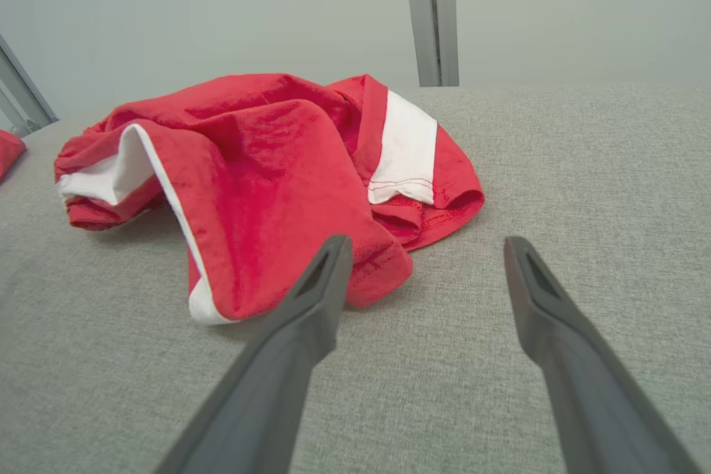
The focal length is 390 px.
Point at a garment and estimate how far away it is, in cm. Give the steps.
Pixel: (265, 170)
Endpoints: (69, 219), (474, 169)
Size in pixels = √((474 - 69)² + (219 - 169)²) = 408 px
Actual size ≈ 25.5 cm
Distance from the camera = focal length × actual size / size in pixels = 390 × 25.5 / 408 = 24.4 cm
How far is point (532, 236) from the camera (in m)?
0.21
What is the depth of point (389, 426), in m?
0.15
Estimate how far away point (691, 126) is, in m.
0.28
